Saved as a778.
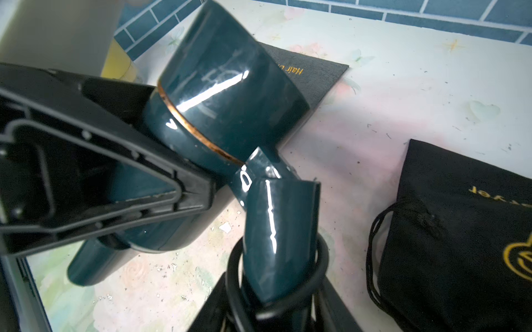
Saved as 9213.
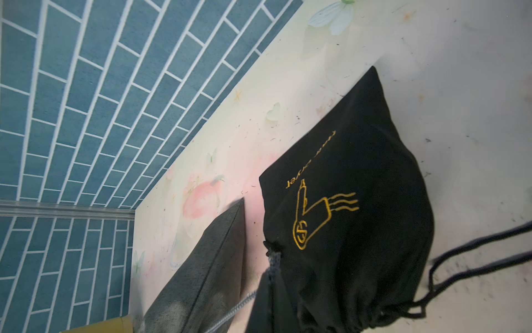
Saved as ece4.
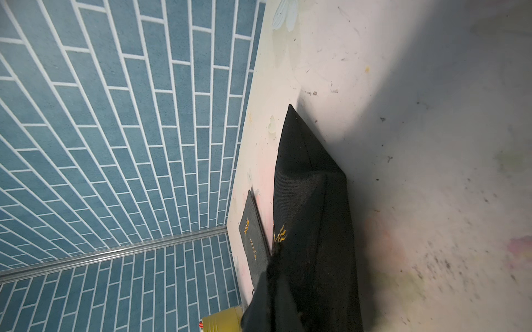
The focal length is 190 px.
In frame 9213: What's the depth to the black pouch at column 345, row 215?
13.6 cm

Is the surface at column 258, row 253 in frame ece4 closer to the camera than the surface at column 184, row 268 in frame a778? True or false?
false

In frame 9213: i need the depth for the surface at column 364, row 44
25.6 cm

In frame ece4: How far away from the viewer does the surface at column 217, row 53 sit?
39.9 cm

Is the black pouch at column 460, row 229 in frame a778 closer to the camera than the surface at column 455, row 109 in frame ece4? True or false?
false

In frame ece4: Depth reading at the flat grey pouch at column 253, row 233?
49.9 cm

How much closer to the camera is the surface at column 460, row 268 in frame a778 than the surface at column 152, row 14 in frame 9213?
18.5 cm

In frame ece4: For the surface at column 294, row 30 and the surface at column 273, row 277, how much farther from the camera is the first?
18.2 cm

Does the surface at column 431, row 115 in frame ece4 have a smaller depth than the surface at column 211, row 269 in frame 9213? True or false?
true

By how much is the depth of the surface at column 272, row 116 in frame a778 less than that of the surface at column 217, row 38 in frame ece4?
30.2 cm

